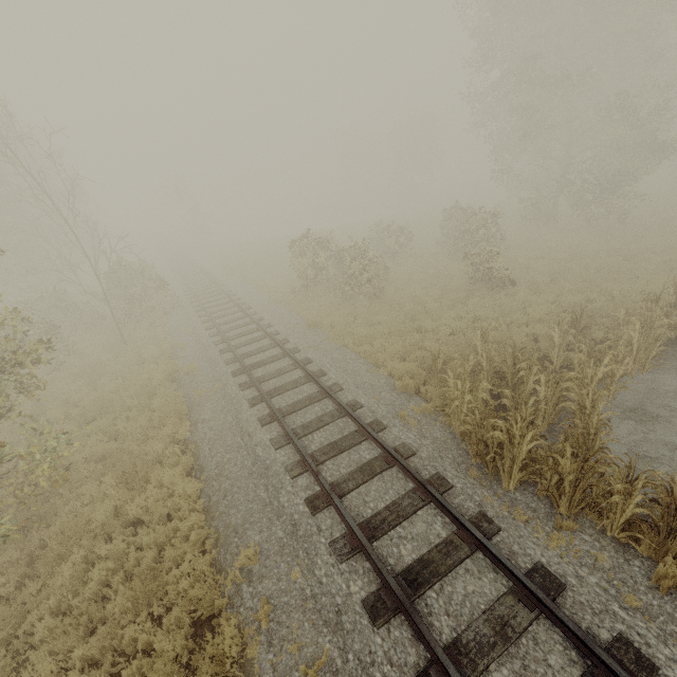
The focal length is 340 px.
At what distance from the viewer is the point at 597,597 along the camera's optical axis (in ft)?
15.1

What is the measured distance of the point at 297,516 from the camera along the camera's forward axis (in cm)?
637

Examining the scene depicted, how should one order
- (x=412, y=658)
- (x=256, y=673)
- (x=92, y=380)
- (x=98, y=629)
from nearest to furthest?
(x=412, y=658) < (x=256, y=673) < (x=98, y=629) < (x=92, y=380)

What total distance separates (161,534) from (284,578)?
2869 mm

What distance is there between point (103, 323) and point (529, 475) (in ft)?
71.6

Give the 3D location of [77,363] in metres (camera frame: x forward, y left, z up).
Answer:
(15.15, 11.67, -1.11)

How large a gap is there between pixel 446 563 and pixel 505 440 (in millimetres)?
2238

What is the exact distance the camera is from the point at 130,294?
1850cm

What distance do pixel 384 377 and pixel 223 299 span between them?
12.5m

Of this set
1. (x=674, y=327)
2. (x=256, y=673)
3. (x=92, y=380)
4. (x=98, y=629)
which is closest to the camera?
(x=256, y=673)

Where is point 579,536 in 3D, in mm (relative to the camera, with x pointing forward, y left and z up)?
(5445, -3871, -3191)

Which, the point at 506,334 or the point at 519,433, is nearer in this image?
the point at 519,433

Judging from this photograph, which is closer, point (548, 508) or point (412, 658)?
point (412, 658)

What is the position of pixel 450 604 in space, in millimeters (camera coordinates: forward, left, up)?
(4766, -1571, -3745)

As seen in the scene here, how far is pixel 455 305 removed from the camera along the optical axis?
1445 cm

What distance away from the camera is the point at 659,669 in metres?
3.87

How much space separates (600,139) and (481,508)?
3135cm

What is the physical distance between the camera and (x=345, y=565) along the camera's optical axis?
5.44 metres

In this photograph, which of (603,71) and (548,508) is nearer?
(548,508)

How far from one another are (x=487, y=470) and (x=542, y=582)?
2.12 metres
